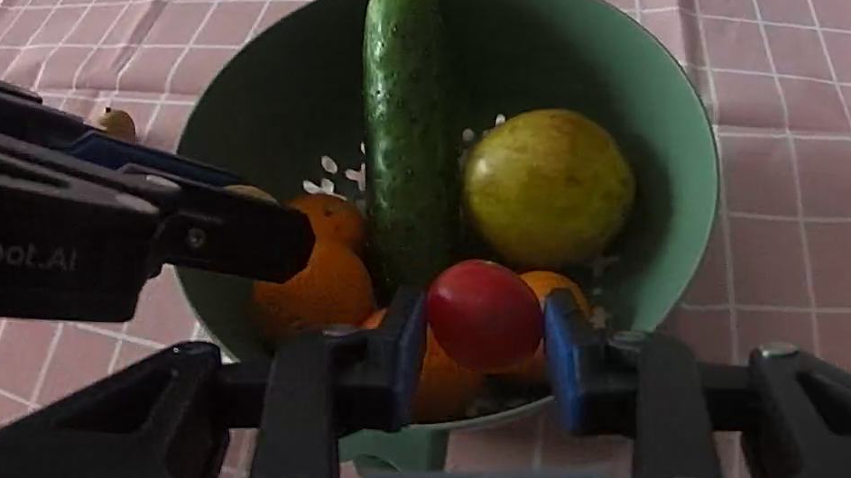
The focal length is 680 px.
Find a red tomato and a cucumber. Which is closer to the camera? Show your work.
Red tomato: at (485, 315), depth ≈ 13.8 cm
Cucumber: at (414, 197), depth ≈ 25.2 cm
Depths: 13.8 < 25.2
Closer: red tomato
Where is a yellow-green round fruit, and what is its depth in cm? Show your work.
Location: (550, 180)
Endpoints: (479, 233), (617, 146)
Size in the image = √((617 - 479)² + (233 - 146)²) = 163 px
Real size ≈ 6.2 cm
Depth = focal length × real size / size in the image = 680 × 6.2 / 163 = 25.9 cm
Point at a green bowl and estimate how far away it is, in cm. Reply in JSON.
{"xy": [534, 41], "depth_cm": 29.1}
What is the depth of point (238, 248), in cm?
13.3
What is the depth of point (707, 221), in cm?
20.4
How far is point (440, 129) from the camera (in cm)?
26.2
